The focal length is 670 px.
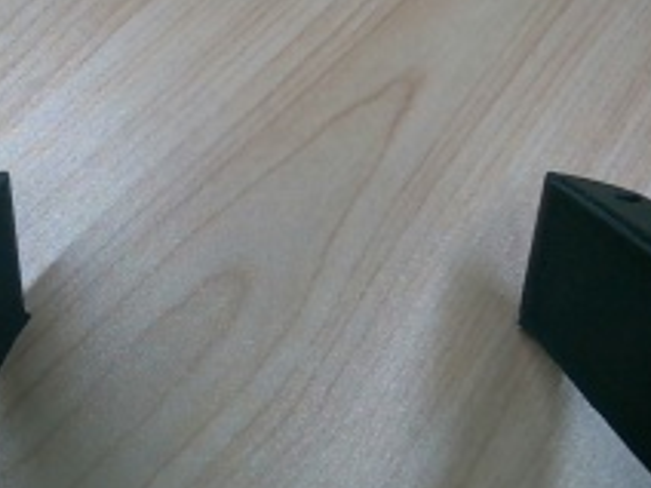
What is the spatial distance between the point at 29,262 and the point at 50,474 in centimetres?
3.0

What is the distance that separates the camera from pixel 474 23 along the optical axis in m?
0.132

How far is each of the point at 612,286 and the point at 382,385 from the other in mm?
35

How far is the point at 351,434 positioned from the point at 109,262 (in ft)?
0.143

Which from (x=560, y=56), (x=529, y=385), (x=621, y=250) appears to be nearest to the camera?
(x=621, y=250)

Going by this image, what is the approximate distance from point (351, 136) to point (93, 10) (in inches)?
2.18

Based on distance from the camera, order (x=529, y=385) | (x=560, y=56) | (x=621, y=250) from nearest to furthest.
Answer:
(x=621, y=250) < (x=529, y=385) < (x=560, y=56)

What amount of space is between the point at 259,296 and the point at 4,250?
1.54 inches

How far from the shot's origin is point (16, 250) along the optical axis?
84 mm

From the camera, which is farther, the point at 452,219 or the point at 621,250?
the point at 452,219

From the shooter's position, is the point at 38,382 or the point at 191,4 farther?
the point at 191,4

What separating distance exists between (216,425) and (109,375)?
17mm

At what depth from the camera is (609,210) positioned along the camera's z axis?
0.082m

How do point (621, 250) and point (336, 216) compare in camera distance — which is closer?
point (621, 250)

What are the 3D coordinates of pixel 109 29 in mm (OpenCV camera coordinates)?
(-41, -41, 119)

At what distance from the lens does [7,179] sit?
0.270 feet

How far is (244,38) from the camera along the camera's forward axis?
0.123 m

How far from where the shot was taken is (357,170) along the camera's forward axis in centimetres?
11.5

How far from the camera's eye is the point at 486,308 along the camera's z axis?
0.355 ft

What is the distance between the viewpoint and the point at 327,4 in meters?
0.129

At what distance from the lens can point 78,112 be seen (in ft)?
0.365

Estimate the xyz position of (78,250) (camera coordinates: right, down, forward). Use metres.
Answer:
(-0.038, 0.001, 0.098)

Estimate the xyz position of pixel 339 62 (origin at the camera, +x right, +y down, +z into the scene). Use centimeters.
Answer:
(0.2, -3.4, 12.3)
